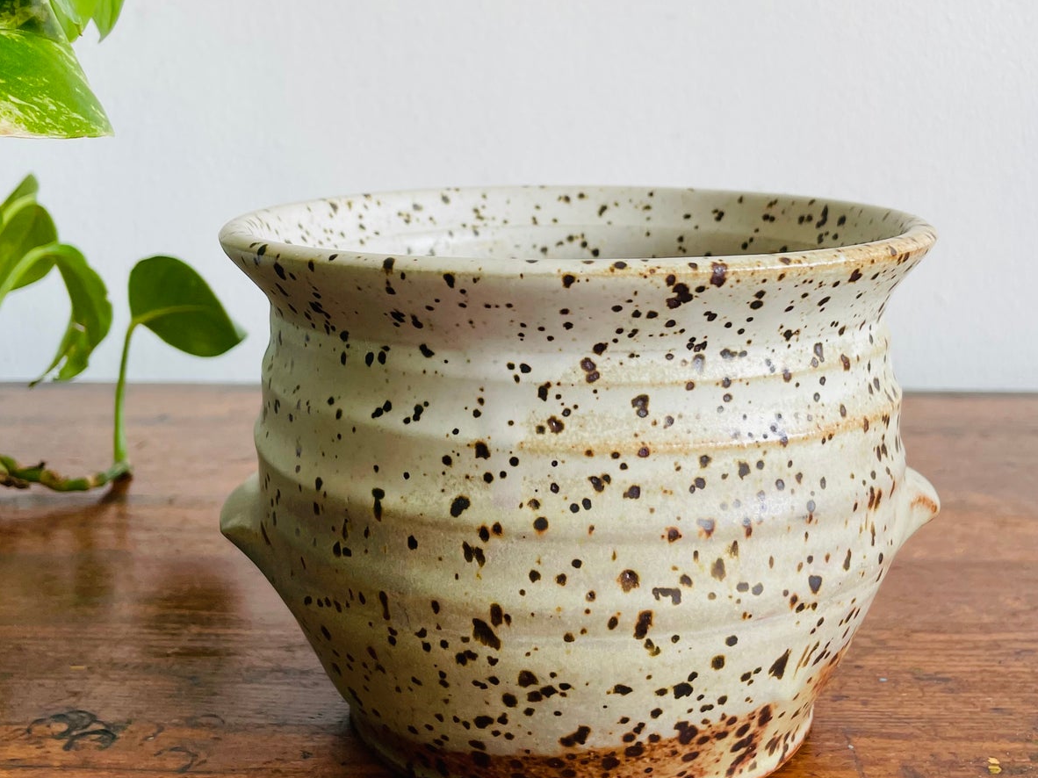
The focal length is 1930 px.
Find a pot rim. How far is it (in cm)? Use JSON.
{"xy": [524, 270], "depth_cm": 38.8}
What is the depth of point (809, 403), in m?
0.421
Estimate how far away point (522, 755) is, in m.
0.419
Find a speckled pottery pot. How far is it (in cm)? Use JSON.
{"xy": [580, 472], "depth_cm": 40.2}
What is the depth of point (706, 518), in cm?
40.5
